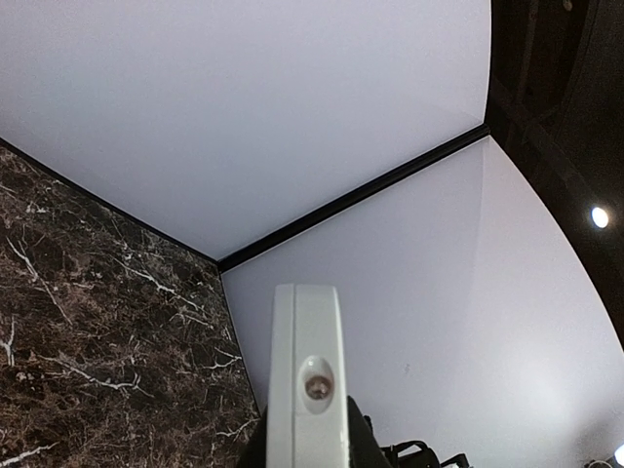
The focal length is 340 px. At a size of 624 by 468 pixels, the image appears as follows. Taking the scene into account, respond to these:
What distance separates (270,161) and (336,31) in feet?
1.104

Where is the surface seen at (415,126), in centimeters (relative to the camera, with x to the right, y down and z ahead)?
(29.6, -28.8, 81.8)

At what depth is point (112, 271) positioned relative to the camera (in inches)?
22.40

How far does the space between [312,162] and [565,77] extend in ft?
8.975

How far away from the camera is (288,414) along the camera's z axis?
0.060 metres

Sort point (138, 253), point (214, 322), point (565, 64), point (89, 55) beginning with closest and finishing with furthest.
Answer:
point (89, 55)
point (138, 253)
point (214, 322)
point (565, 64)

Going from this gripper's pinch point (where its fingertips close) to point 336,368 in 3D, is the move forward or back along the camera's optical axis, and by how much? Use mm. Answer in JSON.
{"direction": "back", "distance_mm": 25}

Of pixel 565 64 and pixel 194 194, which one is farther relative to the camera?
pixel 565 64

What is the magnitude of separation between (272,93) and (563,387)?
947 mm

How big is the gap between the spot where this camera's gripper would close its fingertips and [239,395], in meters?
0.759

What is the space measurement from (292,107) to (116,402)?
2.061 ft

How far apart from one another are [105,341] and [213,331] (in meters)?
0.347

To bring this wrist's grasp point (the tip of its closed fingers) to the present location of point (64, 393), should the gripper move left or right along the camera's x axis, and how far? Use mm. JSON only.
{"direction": "left", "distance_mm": 336}

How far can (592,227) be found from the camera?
93.30 inches

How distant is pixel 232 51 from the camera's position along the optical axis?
492 mm

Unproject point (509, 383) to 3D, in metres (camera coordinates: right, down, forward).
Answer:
(0.500, 0.360, 0.653)

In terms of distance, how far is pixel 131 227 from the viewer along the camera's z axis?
2.255 feet

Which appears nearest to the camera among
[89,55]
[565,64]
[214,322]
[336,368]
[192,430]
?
[336,368]

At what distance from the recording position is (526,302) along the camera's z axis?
0.706 metres

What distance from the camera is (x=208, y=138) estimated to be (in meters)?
0.637

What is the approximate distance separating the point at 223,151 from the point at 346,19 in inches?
14.30

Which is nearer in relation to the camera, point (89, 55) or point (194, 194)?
point (89, 55)

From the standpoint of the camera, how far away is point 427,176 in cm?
93.4

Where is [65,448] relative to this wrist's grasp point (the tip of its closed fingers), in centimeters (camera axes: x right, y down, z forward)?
(-31.6, 22.6, 20.8)

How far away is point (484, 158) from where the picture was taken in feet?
2.887

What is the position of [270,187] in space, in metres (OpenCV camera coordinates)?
(-0.084, -0.121, 0.841)
